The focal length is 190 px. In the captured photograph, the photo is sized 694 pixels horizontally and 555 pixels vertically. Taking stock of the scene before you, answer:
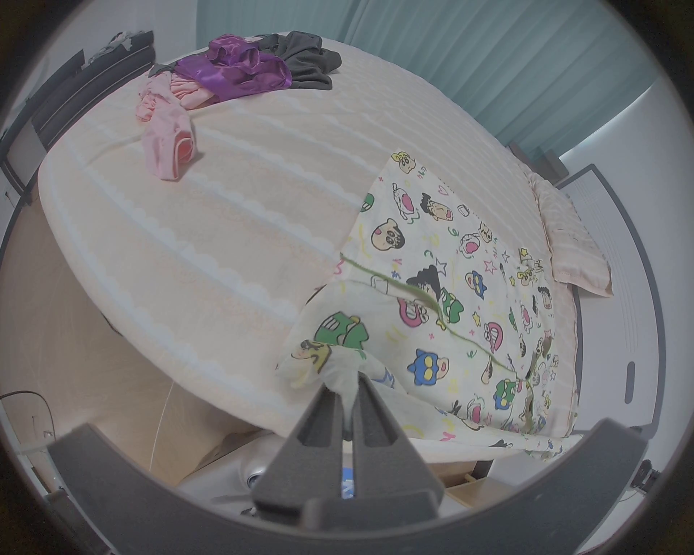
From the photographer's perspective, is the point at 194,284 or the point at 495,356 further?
the point at 495,356

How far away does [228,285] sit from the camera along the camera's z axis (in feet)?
0.499

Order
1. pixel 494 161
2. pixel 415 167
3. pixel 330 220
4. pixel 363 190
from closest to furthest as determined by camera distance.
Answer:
1. pixel 330 220
2. pixel 363 190
3. pixel 415 167
4. pixel 494 161

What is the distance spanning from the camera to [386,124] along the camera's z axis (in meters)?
0.322

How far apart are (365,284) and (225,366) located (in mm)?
151

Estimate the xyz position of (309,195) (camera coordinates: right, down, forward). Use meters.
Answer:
(-0.043, -0.097, 0.208)

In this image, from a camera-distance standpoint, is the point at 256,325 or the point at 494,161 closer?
the point at 256,325

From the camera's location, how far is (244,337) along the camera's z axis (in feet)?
0.475

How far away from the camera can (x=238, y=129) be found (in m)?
0.205

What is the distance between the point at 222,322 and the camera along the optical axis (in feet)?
0.467

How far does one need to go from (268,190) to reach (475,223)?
34.1cm

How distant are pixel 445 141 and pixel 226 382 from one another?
2.138ft

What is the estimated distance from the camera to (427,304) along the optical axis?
0.203 meters

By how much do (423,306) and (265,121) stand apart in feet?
1.143

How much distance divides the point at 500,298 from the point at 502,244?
0.147 metres

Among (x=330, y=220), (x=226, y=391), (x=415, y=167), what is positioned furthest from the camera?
(x=415, y=167)

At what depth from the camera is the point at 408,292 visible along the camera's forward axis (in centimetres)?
19.8

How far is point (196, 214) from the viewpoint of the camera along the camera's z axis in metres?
0.159

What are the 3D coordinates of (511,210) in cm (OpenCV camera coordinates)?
(48.2, -19.5, 41.6)

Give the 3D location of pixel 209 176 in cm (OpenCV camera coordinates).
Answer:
(-16.3, -12.1, 17.5)

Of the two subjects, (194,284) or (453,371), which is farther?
(453,371)

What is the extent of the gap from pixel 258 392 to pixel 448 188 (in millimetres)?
396

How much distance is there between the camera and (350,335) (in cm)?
15.7
